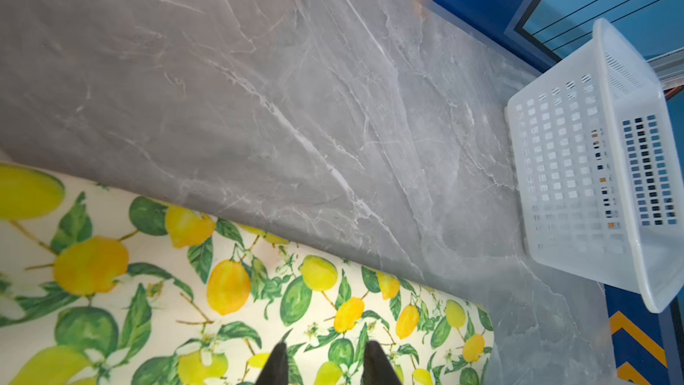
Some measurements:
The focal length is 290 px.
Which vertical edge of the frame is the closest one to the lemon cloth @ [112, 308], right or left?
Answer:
left
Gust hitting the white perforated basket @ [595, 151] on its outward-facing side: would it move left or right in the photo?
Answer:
left
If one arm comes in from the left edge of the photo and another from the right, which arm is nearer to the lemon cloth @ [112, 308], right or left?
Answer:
left
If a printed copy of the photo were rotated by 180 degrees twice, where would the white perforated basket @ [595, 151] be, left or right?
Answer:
right
